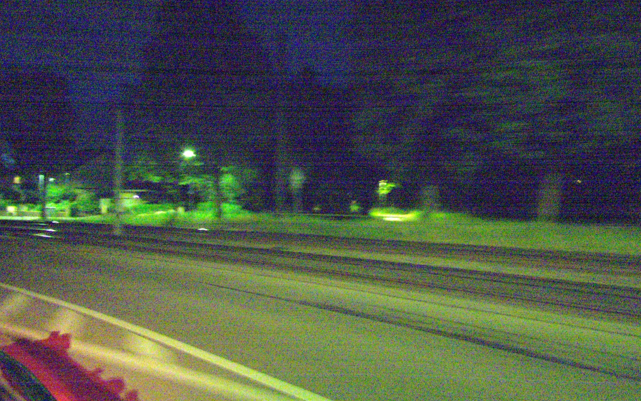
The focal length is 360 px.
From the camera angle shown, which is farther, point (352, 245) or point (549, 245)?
point (352, 245)

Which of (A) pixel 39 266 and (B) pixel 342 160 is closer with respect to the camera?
(A) pixel 39 266

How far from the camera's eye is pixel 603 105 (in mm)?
11222

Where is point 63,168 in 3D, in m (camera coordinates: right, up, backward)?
(-23.02, 2.80, -32.28)

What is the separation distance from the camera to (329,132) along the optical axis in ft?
84.1

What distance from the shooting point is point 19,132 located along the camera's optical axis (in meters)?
30.7

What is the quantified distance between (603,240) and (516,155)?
3.86 m

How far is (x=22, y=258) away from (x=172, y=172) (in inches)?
619

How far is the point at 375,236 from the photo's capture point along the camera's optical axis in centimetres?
1538

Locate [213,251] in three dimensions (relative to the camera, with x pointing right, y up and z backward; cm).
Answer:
(-366, -170, -1240)

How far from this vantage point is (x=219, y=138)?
842 inches

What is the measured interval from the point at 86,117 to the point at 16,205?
156 ft

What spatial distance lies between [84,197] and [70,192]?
170 inches

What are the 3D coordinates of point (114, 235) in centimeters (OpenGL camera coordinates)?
(-1123, -182, -1970)

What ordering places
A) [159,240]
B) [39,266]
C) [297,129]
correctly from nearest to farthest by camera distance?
[39,266], [159,240], [297,129]

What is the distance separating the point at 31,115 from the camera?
30973 millimetres

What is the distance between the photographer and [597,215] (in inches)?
917

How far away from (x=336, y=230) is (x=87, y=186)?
50885mm

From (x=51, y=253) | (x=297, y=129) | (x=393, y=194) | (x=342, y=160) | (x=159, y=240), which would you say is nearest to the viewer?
(x=51, y=253)

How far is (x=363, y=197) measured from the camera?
3618cm

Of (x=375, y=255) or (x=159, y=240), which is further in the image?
(x=159, y=240)

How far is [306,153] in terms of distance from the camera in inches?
1052

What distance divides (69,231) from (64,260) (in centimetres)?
1471
